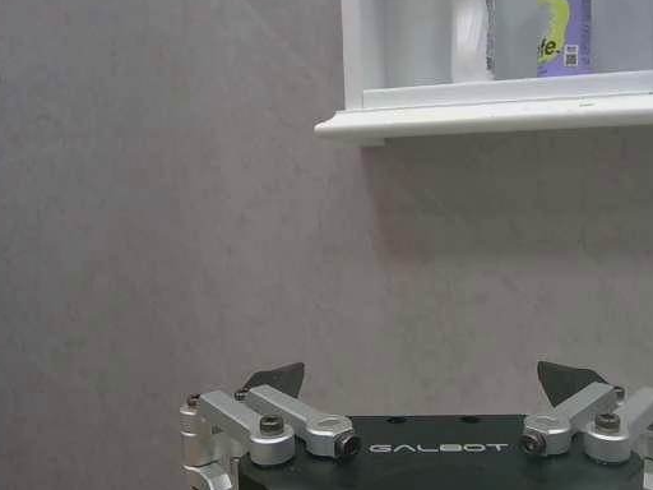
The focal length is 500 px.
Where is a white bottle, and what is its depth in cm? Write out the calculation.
Location: (469, 15)
Edge pixels: (452, 13), (493, 13)
Apparent span = 493 - 452 = 41 px
Physical span ≈ 3.7 cm
Distance = focal length × physical span / apparent span = 500 × 3.7 / 41 = 45.1 cm
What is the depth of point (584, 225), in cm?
50.7
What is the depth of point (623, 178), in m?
0.492
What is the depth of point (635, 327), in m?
0.509
